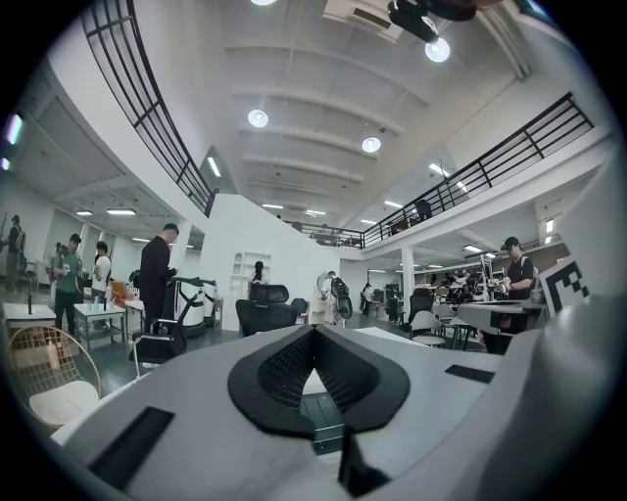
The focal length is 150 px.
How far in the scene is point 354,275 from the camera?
292.21 inches

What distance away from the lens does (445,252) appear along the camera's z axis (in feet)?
16.530

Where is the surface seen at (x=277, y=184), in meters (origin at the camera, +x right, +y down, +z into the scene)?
(-1.832, -3.381, 6.940)

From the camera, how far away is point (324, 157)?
5.532m

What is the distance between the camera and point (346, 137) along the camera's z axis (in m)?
4.596

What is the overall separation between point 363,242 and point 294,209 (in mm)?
4594

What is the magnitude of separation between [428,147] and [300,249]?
16.517 ft

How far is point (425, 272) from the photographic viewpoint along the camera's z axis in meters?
3.770

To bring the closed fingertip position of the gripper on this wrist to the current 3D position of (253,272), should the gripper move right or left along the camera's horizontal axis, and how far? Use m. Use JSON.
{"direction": "left", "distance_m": 1.580}

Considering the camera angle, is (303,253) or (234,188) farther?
(234,188)

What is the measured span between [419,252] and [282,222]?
5197mm

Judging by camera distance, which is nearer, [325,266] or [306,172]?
[325,266]

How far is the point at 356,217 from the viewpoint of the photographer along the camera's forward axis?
26.486ft

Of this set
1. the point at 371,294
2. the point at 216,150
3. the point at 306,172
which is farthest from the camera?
the point at 371,294

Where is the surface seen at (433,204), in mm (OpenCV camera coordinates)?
(3540, -1421, 3596)

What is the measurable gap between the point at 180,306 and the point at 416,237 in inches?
225.66

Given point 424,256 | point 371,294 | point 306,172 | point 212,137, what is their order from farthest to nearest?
point 371,294 > point 306,172 > point 424,256 > point 212,137

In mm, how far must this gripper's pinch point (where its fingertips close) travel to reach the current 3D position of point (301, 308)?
3903

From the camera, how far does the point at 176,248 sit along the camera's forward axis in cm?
261.4

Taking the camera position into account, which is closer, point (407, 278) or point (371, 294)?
point (407, 278)

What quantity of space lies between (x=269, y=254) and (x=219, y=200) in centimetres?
241.8

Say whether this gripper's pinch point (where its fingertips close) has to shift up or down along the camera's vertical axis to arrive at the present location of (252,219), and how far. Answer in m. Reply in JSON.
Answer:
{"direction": "up", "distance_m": 0.978}

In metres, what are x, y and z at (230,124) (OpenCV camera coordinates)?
(-2.776, -4.233, 3.625)

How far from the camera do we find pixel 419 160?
377.0cm

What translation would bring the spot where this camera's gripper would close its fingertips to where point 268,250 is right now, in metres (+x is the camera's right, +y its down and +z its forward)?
(-1.244, -0.071, 3.824)

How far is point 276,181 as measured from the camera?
6742 mm

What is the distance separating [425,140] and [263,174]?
6.568 metres
